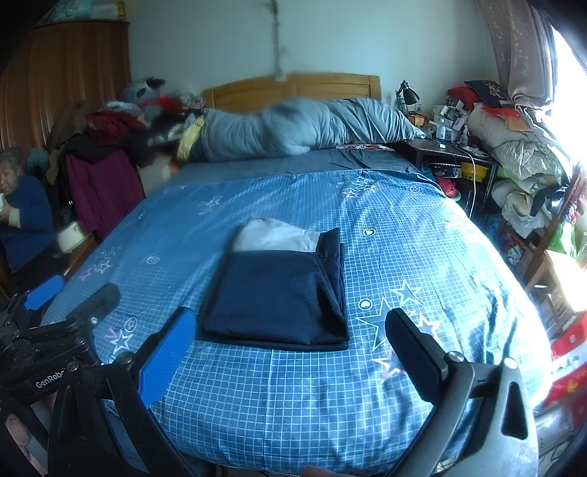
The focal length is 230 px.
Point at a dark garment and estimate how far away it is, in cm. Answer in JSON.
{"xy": [272, 298], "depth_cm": 41.2}
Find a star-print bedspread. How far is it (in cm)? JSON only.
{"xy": [237, 406], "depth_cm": 27.8}
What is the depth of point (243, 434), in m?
0.240
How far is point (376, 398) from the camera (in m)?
0.276
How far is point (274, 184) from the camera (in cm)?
94.5
